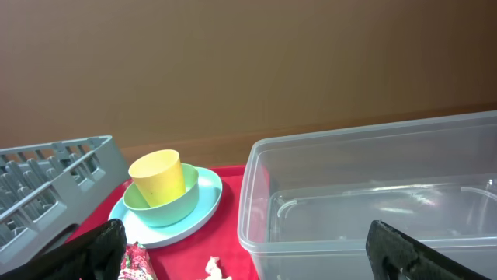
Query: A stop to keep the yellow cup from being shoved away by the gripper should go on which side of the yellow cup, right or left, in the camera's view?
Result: Left.
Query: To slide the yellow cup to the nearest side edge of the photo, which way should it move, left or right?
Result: Left.
